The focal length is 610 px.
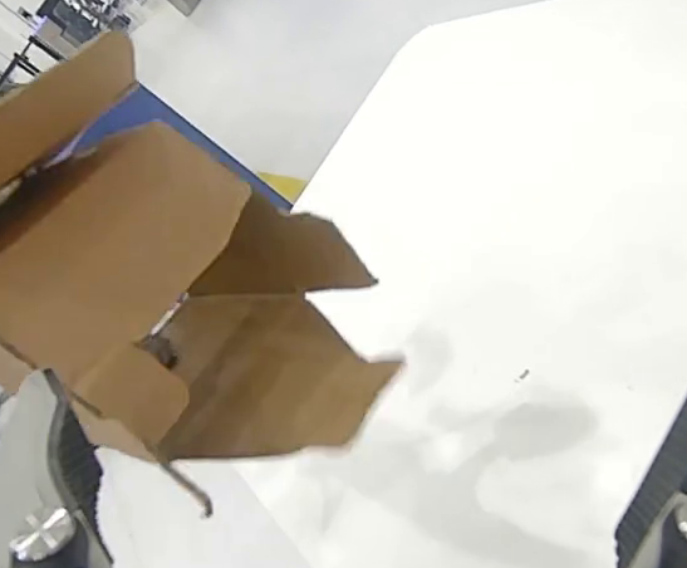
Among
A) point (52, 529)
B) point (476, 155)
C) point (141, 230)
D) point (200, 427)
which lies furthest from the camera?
point (476, 155)

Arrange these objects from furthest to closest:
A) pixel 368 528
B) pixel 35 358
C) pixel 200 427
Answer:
pixel 368 528
pixel 200 427
pixel 35 358

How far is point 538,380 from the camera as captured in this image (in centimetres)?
40.6

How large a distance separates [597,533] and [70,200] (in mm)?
312

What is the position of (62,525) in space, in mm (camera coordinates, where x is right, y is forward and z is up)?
(-40, 83, -34)

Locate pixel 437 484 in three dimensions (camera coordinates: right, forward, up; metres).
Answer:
(0.070, 0.413, -0.139)

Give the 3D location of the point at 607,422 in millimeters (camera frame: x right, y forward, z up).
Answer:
(162, 356, -83)

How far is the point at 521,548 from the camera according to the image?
348 millimetres

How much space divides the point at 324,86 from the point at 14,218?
2.729 metres

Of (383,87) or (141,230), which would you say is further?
(383,87)

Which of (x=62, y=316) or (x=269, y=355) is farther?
(x=269, y=355)

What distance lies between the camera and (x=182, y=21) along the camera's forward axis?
18.487 ft

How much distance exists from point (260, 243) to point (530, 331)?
0.274m

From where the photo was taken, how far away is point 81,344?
152 millimetres

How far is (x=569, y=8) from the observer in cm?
62.4

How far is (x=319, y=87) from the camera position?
280.0 centimetres

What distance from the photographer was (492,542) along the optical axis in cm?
36.2

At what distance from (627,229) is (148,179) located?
35.7 centimetres

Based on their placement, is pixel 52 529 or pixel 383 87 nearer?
pixel 52 529

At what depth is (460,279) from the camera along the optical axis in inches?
20.32

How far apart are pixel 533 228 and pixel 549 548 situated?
25.1 centimetres

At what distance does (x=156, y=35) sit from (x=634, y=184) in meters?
6.105

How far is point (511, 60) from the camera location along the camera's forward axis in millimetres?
647
